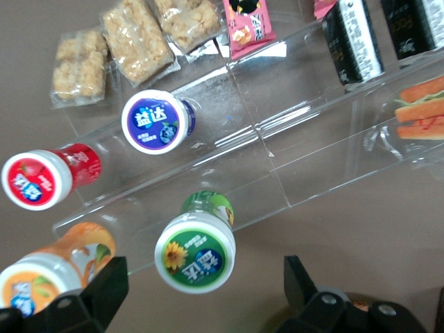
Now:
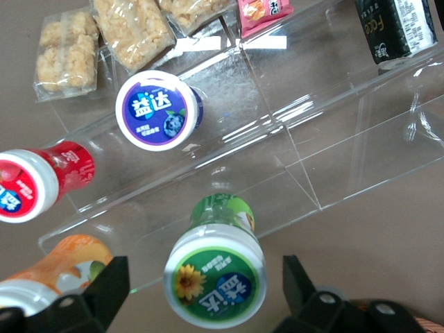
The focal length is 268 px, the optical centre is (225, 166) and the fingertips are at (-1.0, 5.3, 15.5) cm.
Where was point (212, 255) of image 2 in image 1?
[192, 235]
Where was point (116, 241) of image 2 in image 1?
[118, 228]
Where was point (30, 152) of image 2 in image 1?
[49, 152]
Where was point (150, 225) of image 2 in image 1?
[147, 216]
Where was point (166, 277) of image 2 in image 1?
[157, 251]
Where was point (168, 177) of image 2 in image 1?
[163, 176]
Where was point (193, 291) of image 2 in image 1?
[177, 263]
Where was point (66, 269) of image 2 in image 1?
[78, 248]
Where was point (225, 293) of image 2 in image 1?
[201, 264]
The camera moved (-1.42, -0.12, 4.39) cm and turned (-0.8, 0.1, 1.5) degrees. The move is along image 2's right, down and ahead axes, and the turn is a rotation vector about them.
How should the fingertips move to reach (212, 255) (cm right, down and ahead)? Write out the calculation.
Same point in image 1: (192, 235)
Lens distortion: small
With the camera's turn undone = (192, 235) rotated by (0.8, -0.1, -1.5) degrees = (193, 232)
Shift in y = 232 - 255 = -23 px
Pixels from centre = 232 - 166 = 66 px
Depth = (focal length * move down - pixels from centre * move ahead) / shift = (268 * (-0.12) - 66 * 4.39) / (-23) = (-32.16 - 289.74) / (-23) = -321.9 / (-23) = 14.0 cm
Right of the camera = (x - centre x) * depth / focal length = (212 - 225) * 14.0 / 268 = -0.7 cm
Down from the camera = (y - centre y) * depth / focal length = (255 - 166) * 14.0 / 268 = 4.6 cm
From the fingertips = (right, down, depth) - fingertips = (-0.7, 4.6, 14.0) - (-1.0, 5.3, 15.5) = (0.3, -0.7, -1.5) cm
Between the fingers? yes
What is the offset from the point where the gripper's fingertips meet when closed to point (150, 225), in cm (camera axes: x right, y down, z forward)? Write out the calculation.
Same point in image 1: (147, 216)
Lens distortion: small
With the camera's turn undone = (147, 216) rotated by (0.8, -0.1, -1.5) degrees = (148, 214)
Shift in y = 214 - 225 = -11 px
Pixels from centre = 214 - 166 = 48 px
Depth = (focal length * move down - pixels from centre * move ahead) / shift = (268 * (-0.12) - 48 * 4.39) / (-11) = (-32.16 - 210.72) / (-11) = -242.88 / (-11) = 22.1 cm
Right of the camera = (x - centre x) * depth / focal length = (150 - 225) * 22.1 / 268 = -6.2 cm
Down from the camera = (y - centre y) * depth / focal length = (225 - 166) * 22.1 / 268 = 4.9 cm
From the fingertips = (right, down, depth) - fingertips = (-6.2, 4.9, 22.1) - (-1.0, 5.3, 15.5) = (-5.2, -0.4, 6.6) cm
Between the fingers? no
